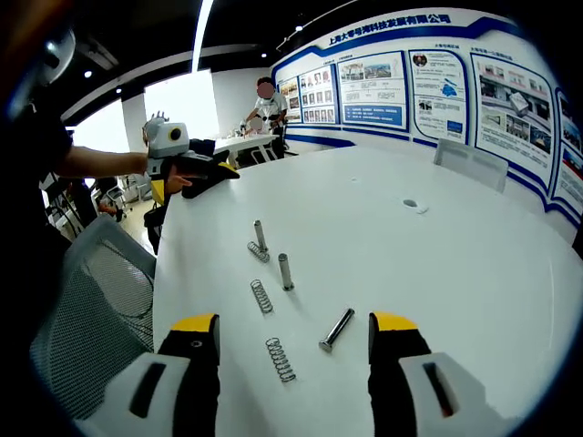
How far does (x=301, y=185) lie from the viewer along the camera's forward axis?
592 millimetres

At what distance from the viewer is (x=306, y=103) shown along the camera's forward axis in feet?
10.45

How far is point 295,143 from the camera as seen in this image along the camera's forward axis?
407.8cm

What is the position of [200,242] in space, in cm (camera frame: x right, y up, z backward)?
(-20.1, -3.6, -37.7)

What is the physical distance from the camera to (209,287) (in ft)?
0.88

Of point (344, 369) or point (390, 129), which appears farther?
point (390, 129)

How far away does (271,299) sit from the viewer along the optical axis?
245 mm

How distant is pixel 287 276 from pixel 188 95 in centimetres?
480.4

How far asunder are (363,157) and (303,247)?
72.4 cm

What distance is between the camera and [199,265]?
12.35 inches

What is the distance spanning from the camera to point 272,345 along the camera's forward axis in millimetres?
187

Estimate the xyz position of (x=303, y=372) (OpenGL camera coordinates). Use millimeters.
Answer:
(9, -152, -156)

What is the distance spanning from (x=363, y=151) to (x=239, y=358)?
1.09 metres

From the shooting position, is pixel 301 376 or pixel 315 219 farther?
pixel 315 219

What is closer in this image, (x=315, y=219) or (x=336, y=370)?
(x=336, y=370)

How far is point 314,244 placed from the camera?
33.7cm

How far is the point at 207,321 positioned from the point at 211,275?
0.23 metres
